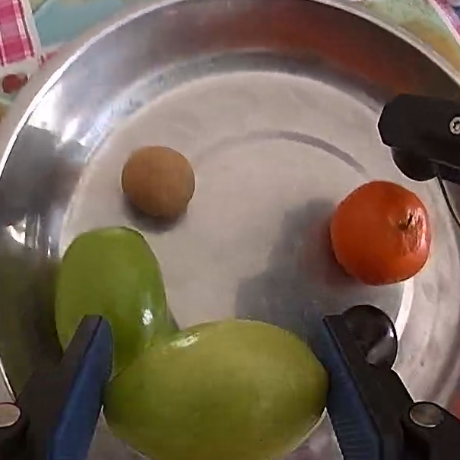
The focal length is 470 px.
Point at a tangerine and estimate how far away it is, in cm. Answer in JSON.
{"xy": [378, 228], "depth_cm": 16.0}
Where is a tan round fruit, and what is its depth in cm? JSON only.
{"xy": [158, 176], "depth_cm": 16.4}
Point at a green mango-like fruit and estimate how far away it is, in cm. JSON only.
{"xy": [226, 396], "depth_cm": 9.2}
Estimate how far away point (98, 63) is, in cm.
16.9
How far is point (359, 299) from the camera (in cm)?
18.4
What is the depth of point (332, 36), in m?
0.202
